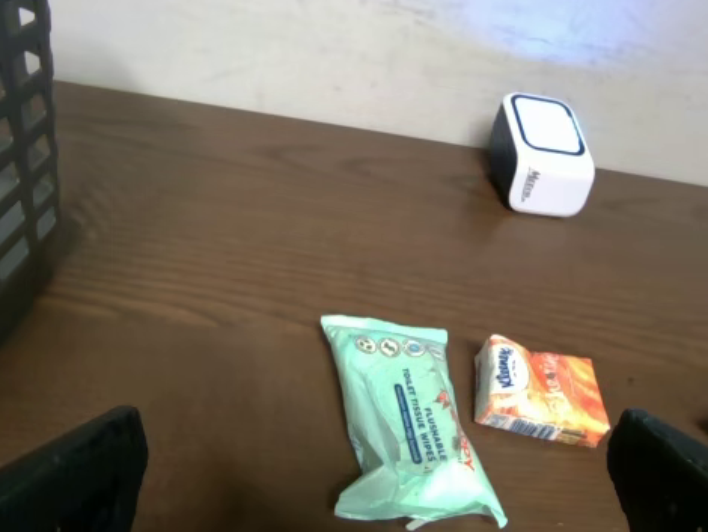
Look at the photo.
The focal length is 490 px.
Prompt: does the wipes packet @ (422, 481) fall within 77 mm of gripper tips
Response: No

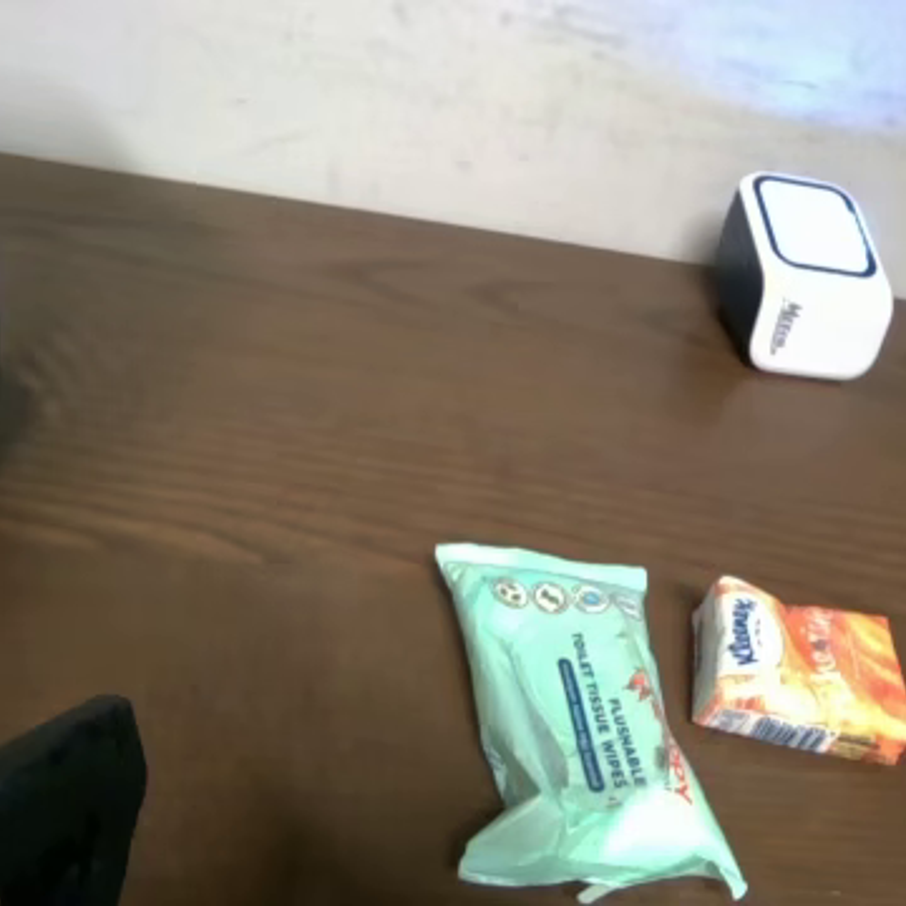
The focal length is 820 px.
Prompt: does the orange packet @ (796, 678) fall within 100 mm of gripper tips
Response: No

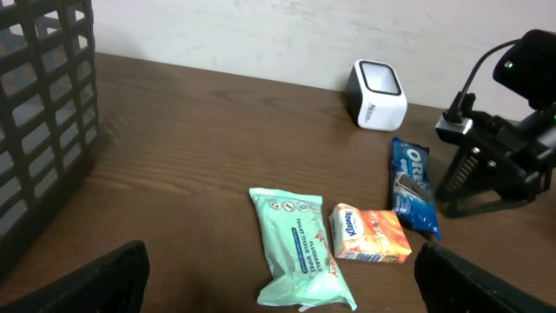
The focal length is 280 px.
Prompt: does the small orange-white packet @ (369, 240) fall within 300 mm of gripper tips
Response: Yes

